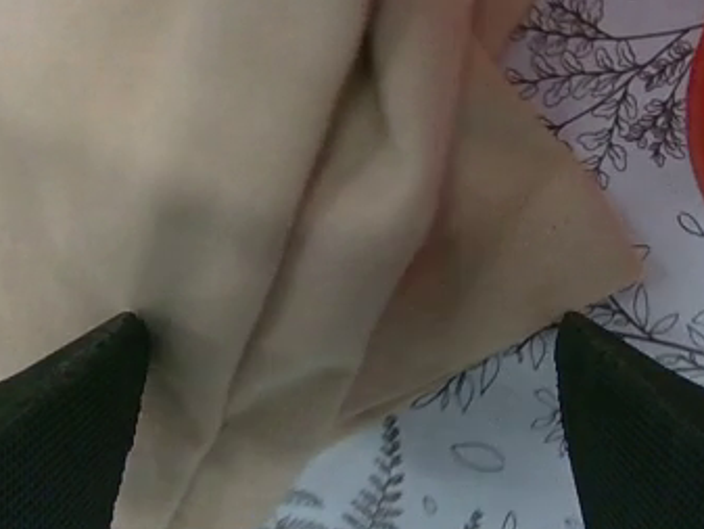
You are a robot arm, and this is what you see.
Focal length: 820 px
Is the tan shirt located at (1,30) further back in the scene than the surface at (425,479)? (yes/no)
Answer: no
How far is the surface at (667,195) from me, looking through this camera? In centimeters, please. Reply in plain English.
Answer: The surface at (667,195) appears at a camera distance of 14.4 centimeters.
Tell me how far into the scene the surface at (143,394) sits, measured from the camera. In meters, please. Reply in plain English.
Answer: The depth of the surface at (143,394) is 0.149 meters.
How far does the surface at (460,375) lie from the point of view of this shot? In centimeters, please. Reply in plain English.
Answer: From where the picture was taken, the surface at (460,375) is about 16.1 centimeters away.
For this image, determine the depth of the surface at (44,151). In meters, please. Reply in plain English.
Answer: From where the picture was taken, the surface at (44,151) is about 0.139 meters away.
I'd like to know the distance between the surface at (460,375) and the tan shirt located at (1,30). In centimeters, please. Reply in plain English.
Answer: The surface at (460,375) and the tan shirt located at (1,30) are 10.4 centimeters apart.
